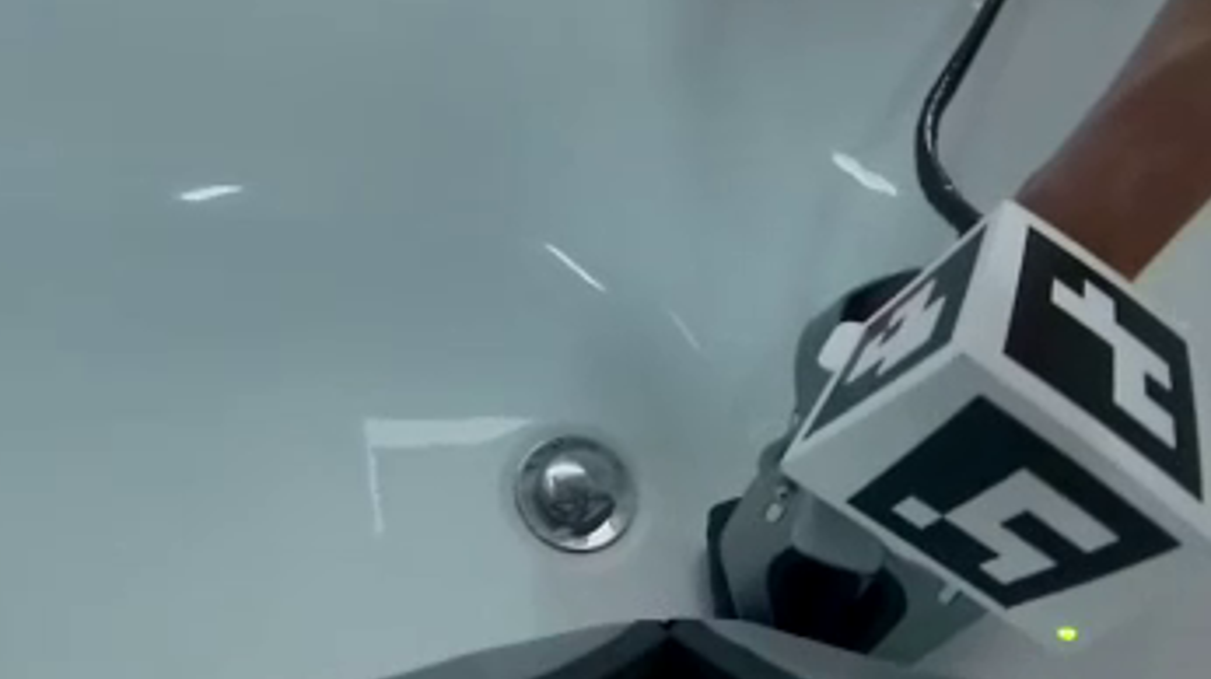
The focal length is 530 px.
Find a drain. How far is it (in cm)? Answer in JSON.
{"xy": [572, 498], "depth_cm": 28.3}
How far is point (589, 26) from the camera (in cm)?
26.8
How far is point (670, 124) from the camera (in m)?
0.292
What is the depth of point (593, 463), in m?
0.292
